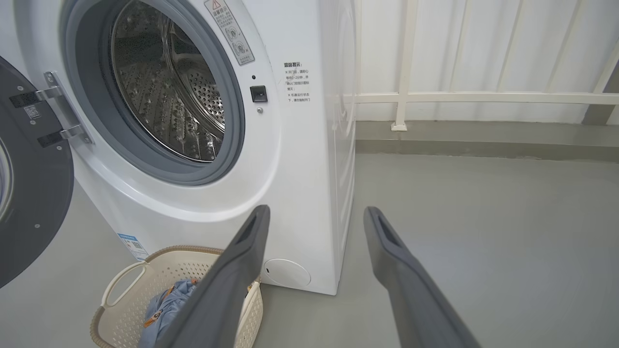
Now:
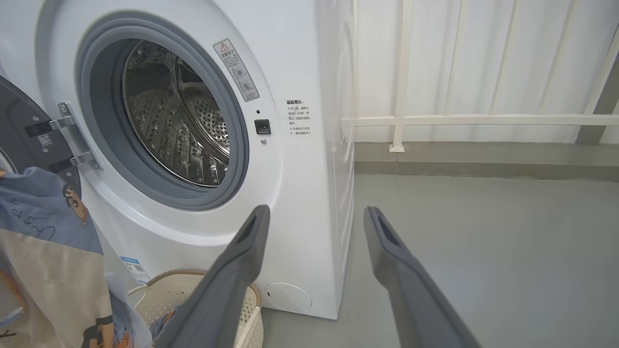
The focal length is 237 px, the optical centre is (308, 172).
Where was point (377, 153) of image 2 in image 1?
[379, 132]
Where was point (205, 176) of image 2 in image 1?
[202, 153]
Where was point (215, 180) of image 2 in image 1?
[212, 156]
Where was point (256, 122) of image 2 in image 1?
[252, 88]
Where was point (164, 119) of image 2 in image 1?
[158, 92]
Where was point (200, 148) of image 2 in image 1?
[196, 123]
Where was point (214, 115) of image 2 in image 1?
[210, 88]
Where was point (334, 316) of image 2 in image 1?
[333, 292]
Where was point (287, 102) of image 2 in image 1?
[285, 65]
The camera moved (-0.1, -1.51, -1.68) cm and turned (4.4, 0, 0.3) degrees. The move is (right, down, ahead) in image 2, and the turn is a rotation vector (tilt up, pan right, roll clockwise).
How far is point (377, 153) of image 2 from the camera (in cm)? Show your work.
Match in image 1: (379, 132)
Lens distortion: small
With the camera's turn undone = (379, 132) rotated by (-4.4, 0, -0.3) degrees = (378, 150)
Disparity in y = 150 - 153 = -3 px, too small to triangulate
Depth by eye ≈ 108.8 cm
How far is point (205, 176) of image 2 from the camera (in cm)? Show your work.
Match in image 1: (202, 153)
Lens distortion: small
With the camera's turn undone = (202, 153) rotated by (-4.4, 0, -0.3) degrees = (202, 172)
Disparity in y = 172 - 176 = -4 px, too small to triangulate
Depth by eye ≈ 57.1 cm
